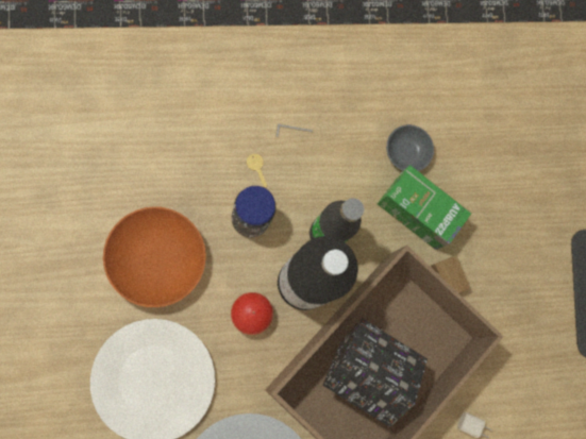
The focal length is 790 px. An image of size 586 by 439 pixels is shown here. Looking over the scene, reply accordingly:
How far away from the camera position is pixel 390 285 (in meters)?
1.301

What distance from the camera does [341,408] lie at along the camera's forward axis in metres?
1.259

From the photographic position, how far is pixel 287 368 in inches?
48.07

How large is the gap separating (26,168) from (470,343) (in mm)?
768

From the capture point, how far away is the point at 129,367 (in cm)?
123.1

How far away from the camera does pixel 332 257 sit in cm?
98.4

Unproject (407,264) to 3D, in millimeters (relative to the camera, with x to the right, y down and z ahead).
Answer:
(181, 70, 1248)

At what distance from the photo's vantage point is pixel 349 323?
4.208 feet

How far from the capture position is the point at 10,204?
4.120ft

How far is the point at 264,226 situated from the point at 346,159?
0.714 ft

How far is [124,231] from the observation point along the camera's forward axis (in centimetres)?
124.5

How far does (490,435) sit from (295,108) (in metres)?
0.626

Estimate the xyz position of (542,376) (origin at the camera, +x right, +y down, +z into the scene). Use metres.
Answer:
(0.414, 0.260, 1.307)

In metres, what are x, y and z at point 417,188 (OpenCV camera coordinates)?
(0.197, -0.049, 1.255)

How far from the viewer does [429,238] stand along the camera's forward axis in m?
1.292
